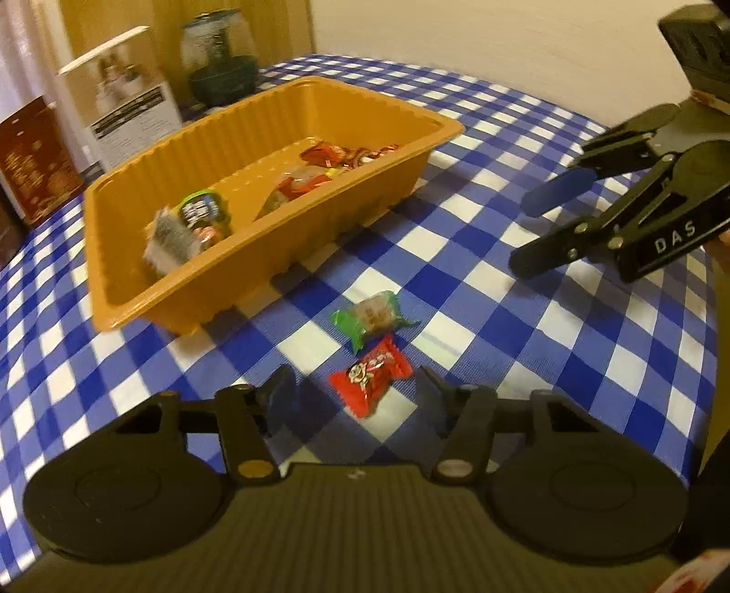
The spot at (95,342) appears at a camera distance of 20.1 centimeters.
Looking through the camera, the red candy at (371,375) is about 16.6 centimeters away.
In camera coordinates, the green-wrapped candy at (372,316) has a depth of 18.9 centimeters.
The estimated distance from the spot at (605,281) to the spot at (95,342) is 38.5 centimeters.
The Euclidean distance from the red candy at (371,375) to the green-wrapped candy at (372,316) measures 3.7 centimeters.
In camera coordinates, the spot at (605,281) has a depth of 20.2 centimeters.
